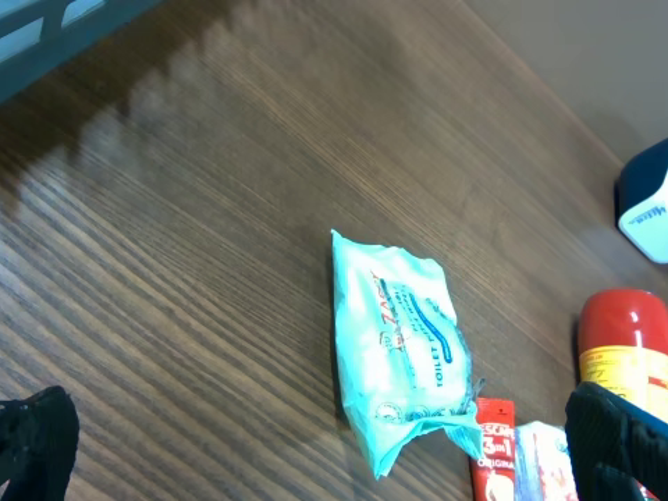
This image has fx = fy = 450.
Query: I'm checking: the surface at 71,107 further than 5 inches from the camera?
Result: Yep
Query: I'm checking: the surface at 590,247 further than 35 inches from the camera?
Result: Nope
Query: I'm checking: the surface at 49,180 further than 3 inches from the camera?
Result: Yep
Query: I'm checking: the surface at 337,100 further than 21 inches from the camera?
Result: Nope
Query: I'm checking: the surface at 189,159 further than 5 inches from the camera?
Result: Yep
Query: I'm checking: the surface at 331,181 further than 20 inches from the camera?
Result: Nope
